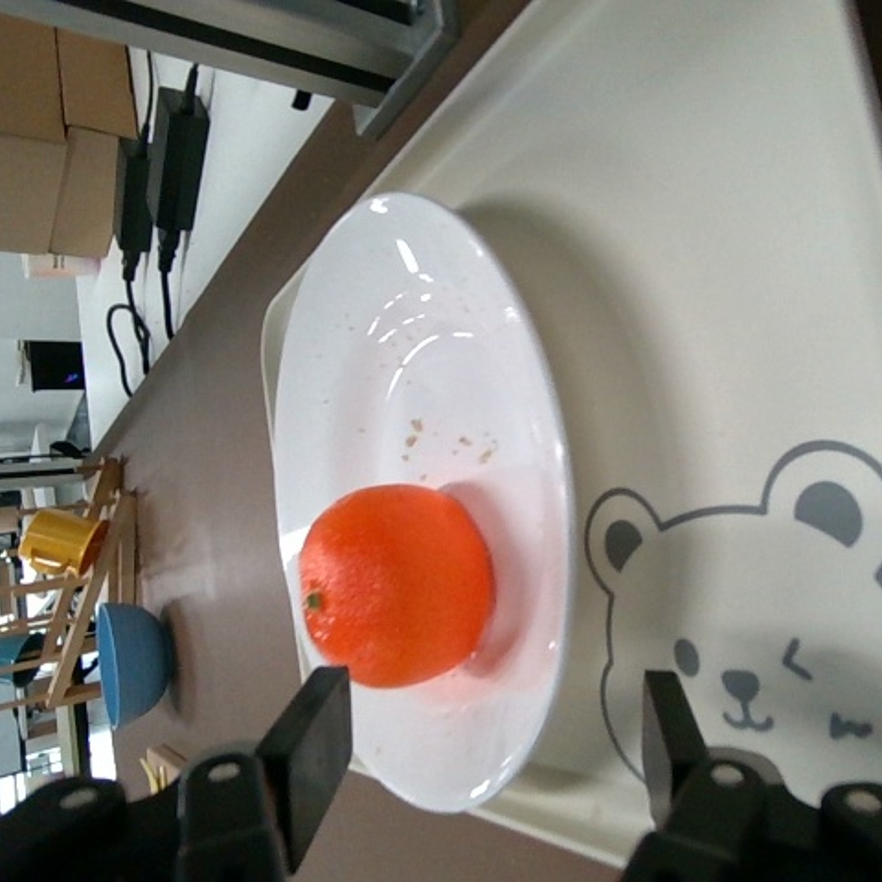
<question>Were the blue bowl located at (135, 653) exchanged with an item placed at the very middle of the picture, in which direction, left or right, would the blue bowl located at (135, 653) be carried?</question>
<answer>Right</answer>
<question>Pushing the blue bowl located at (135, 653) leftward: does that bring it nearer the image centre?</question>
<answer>No</answer>
